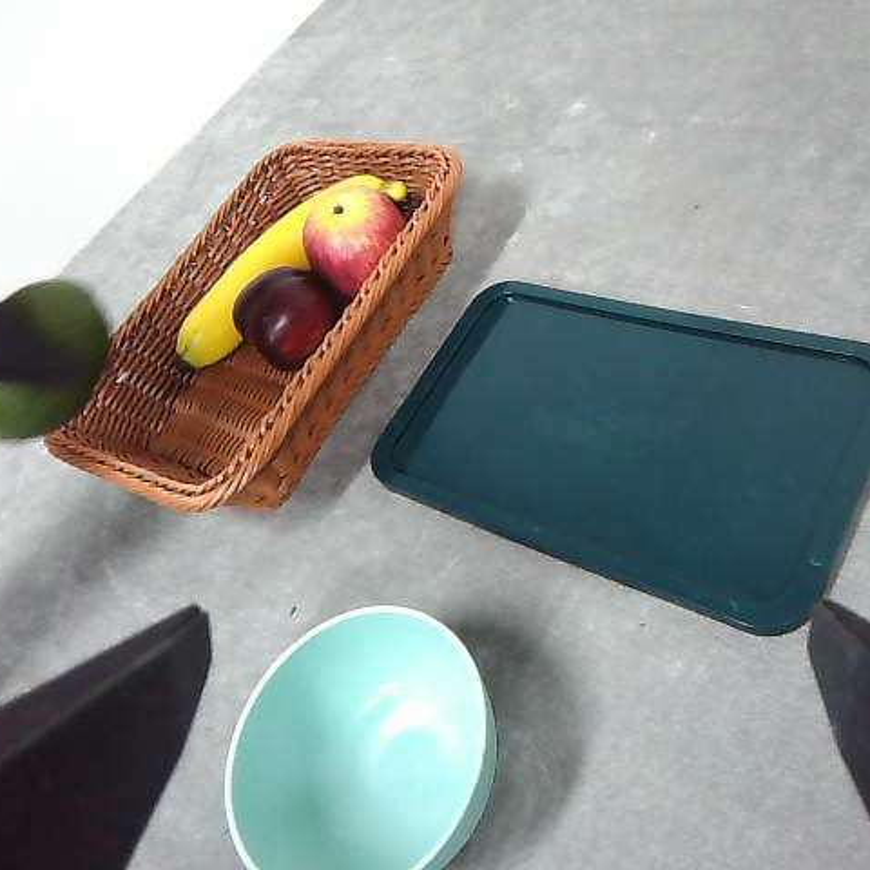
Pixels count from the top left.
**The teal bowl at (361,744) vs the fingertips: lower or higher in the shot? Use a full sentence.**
The teal bowl at (361,744) is lower in the shot.

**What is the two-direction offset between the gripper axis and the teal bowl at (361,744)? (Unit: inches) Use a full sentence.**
The sideways and vertical offset from the gripper's axis to the teal bowl at (361,744) is 2.8 in to the left and 8.2 in down.

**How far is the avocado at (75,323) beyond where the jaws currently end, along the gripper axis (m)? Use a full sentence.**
The along-axis distance from the fingertips to the avocado at (75,323) works out to 0.285 m.

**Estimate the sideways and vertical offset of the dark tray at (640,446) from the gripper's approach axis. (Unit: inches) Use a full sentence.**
In the gripper's own frame, pointing the fingers straight at the dark tray at (640,446) calls for a shift of 2.8 in to the right and 3.7 in down.

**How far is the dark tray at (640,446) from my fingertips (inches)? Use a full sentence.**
The Euclidean distance from the gripper fingertips to the dark tray at (640,446) is 12.6 in.

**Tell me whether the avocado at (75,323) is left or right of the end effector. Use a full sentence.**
For alignment with the avocado at (75,323), the direction of travel is left.

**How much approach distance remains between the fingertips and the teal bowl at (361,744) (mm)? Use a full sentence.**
In the gripper's forward direction, the gap from the tips to the teal bowl at (361,744) measures 206 mm.

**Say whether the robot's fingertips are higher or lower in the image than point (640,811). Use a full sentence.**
In the image, the robot's fingertips appear higher than point (640,811).

